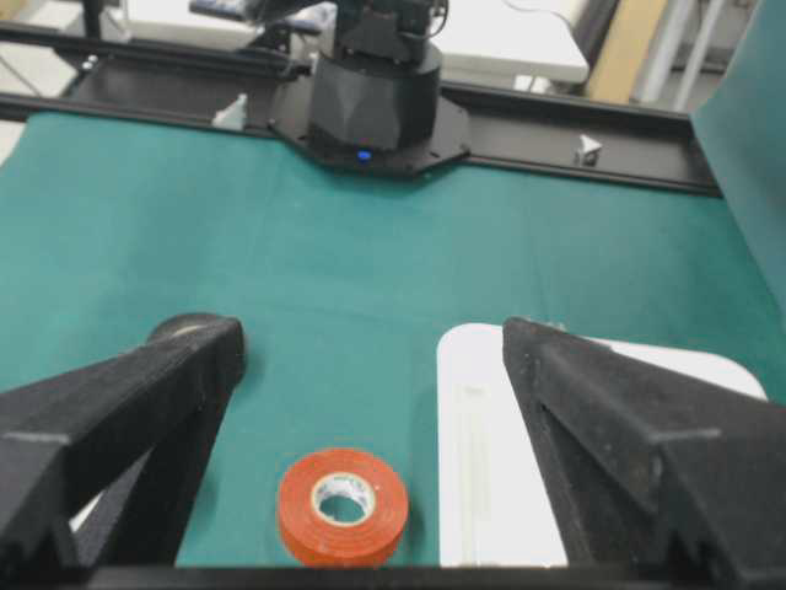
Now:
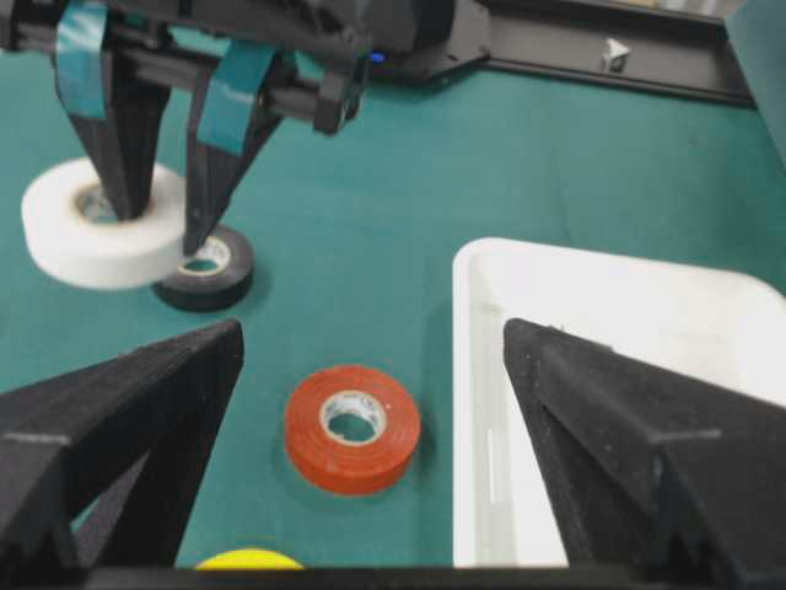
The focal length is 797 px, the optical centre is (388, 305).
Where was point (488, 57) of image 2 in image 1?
[468, 153]
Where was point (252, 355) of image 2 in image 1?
[245, 440]
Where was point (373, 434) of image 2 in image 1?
[363, 515]
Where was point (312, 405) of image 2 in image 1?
[304, 484]
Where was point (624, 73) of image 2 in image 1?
[597, 166]
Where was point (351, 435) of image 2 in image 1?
[342, 516]
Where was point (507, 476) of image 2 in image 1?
[494, 554]
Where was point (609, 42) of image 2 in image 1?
[582, 138]
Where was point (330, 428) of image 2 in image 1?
[321, 509]
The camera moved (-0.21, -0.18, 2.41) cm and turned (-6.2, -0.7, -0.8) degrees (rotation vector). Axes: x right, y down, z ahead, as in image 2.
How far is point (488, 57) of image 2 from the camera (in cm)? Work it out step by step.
Same point in image 1: (468, 153)
Lens distortion: small
With the camera's turn undone = (468, 153) rotated by (6.2, 0.7, 0.8) degrees = (483, 62)
Parallax in x = 483 - 488 = -5 px, too small to triangulate
Depth ≈ 74.0 cm
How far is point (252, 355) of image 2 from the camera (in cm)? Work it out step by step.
Same point in image 1: (245, 440)
Lens distortion: small
With the camera's turn undone = (245, 440) rotated by (6.2, 0.7, 0.8) degrees = (255, 350)
Parallax in y = 350 - 355 = -5 px, too small to triangulate
Depth ≈ 46.9 cm
